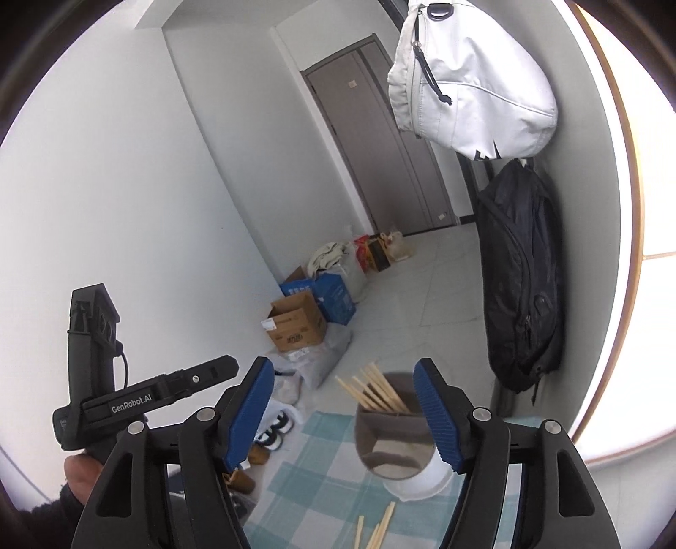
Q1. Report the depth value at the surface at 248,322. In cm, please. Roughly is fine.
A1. It's 128 cm away.

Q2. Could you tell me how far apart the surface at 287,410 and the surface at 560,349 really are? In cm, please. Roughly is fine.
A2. I get 99 cm.

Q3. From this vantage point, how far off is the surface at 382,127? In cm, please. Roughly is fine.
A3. I'd estimate 202 cm.

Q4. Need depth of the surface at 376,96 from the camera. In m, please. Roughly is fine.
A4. I'd say 1.85 m.

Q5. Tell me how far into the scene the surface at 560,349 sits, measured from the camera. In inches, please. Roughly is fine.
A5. 15 in, roughly.

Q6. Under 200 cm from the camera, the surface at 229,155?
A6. yep

